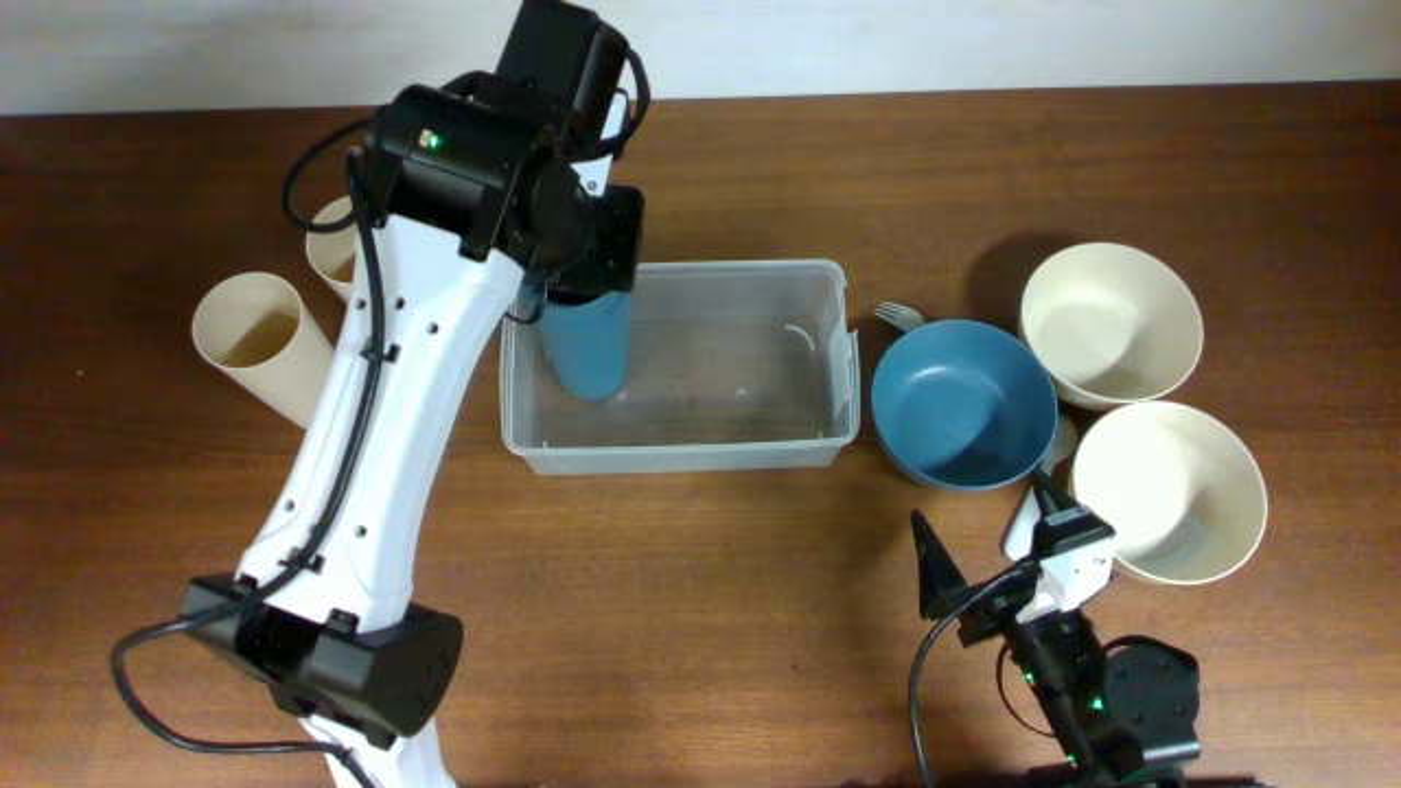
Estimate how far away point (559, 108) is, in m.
0.491
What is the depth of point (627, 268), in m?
0.613
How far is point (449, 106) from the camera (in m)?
0.441
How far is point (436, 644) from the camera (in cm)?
48.7
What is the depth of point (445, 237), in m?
0.431
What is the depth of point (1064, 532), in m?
0.768
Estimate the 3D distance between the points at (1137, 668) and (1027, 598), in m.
0.100
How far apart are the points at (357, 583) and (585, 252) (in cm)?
25.1
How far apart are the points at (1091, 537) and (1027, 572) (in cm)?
5.9
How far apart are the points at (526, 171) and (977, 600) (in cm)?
44.0
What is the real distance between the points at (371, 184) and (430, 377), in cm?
8.9
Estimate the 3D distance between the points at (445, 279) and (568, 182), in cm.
8.4
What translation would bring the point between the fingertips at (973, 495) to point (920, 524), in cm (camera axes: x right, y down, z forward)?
-4.5, 1.9, -2.4
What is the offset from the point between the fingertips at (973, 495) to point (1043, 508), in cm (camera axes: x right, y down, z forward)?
5.5, 1.0, 0.3
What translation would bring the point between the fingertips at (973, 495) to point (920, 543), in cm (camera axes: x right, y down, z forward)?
-4.4, 3.5, -1.6
